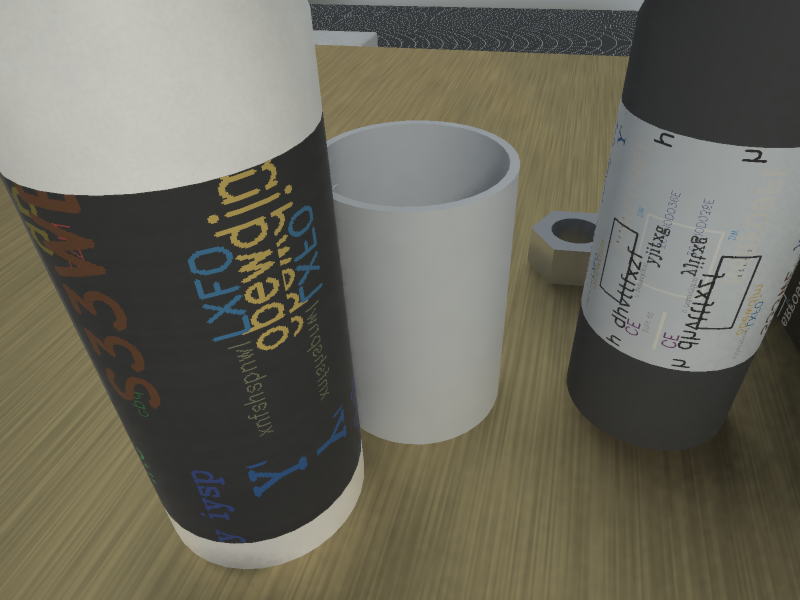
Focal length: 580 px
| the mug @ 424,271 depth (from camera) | 17 centimeters |
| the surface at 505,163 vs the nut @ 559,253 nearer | the surface at 505,163 |
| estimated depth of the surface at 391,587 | 17 centimeters |
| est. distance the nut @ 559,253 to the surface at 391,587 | 17 centimeters |
